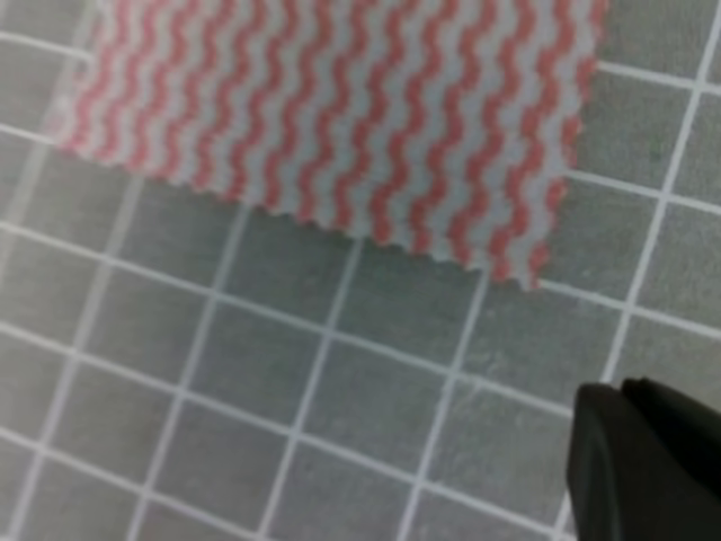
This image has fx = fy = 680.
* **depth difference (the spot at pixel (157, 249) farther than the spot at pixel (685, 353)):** 0.044 m
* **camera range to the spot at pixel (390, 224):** 0.248 m
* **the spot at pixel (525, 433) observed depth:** 0.233 m
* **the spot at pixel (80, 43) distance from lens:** 0.283 m
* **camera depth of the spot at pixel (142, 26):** 0.277 m
